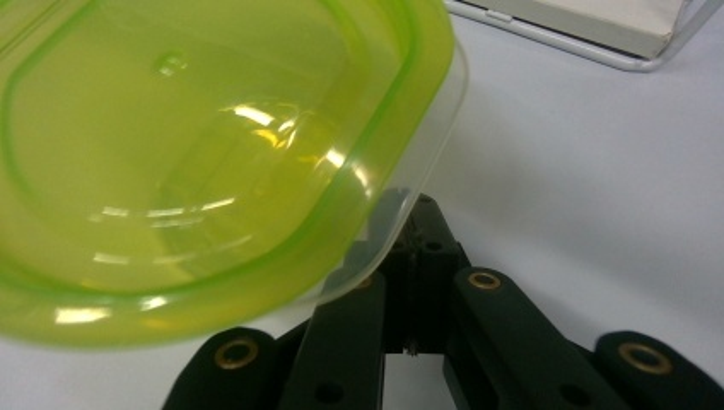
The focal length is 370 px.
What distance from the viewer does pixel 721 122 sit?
4.94 inches

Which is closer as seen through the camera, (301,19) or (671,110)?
(671,110)

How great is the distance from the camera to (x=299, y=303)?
0.093 m

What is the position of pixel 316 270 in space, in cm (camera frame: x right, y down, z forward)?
(-1.1, 1.7, 9.5)

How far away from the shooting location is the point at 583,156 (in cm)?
12.5

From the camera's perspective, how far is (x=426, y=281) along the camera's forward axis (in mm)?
76

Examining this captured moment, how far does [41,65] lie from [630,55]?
0.235 meters

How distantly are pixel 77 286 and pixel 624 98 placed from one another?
0.185 m

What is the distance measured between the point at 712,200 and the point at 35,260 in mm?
204

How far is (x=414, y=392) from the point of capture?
0.299 feet

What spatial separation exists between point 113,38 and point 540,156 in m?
0.183

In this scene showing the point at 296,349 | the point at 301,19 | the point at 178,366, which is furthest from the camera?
the point at 301,19

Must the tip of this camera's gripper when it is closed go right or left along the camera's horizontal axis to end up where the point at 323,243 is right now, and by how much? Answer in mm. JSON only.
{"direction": "left", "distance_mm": 19}

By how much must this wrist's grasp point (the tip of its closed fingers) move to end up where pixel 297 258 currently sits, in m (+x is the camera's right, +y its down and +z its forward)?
(-0.025, 0.008, -0.015)

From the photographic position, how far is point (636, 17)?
0.127 metres

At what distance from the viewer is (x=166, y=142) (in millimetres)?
128

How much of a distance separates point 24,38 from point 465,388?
223mm

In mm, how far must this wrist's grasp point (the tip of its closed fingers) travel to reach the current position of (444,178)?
28

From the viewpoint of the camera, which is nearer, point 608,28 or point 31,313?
point 31,313

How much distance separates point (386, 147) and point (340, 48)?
2.16 inches

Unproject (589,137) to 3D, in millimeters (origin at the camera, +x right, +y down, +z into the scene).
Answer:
(79, -23, 127)

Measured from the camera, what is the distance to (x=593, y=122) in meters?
0.129

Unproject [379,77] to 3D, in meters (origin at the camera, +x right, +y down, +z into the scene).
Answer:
(0.007, -0.046, 0.133)

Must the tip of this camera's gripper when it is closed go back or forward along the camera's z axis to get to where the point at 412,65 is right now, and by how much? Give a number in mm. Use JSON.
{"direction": "forward", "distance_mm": 22}

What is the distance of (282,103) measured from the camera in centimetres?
13.2

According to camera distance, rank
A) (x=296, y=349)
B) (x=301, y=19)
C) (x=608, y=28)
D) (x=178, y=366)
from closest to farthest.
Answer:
(x=296, y=349) < (x=178, y=366) < (x=608, y=28) < (x=301, y=19)

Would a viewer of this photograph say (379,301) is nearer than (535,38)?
Yes
